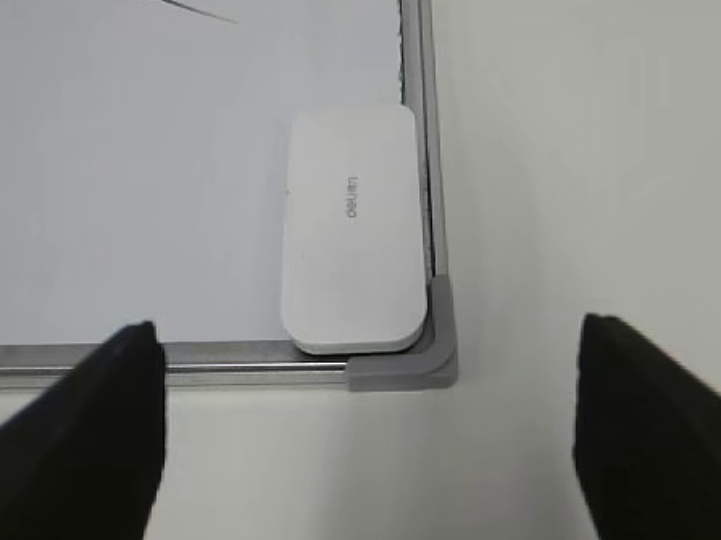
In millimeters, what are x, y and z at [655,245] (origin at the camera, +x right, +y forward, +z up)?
(137, 368, 11)

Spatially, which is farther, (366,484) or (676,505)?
(366,484)

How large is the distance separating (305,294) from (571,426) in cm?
12.3

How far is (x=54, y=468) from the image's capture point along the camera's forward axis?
0.282 ft

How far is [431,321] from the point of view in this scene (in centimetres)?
33.8

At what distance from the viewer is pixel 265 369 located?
1.106ft

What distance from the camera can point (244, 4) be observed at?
18.21 inches

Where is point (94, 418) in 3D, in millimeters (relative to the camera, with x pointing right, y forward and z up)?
(-31, 96, -17)

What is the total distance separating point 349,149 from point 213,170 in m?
0.070

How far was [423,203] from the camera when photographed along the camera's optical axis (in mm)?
378

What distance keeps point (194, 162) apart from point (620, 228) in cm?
21.3

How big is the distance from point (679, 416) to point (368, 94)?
1.147 ft

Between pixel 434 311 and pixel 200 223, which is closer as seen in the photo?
pixel 434 311

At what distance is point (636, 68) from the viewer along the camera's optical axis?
1.393 ft

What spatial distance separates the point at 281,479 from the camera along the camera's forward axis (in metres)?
0.324

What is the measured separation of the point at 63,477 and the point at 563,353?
0.924 feet

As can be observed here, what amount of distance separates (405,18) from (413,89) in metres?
0.059

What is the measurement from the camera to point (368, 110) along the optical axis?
15.68 inches

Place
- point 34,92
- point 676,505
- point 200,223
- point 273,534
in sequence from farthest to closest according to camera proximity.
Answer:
1. point 34,92
2. point 200,223
3. point 273,534
4. point 676,505

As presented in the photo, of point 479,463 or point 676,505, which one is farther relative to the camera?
point 479,463

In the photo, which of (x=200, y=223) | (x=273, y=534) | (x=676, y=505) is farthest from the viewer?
(x=200, y=223)

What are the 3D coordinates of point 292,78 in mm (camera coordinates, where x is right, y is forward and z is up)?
(-37, 429, 106)

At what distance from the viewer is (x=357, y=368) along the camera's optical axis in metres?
0.330
